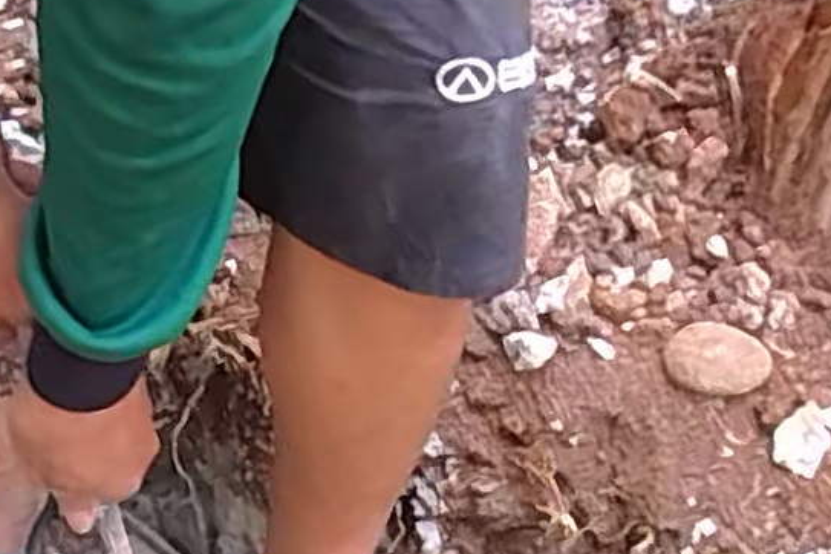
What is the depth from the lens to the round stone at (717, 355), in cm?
65.9
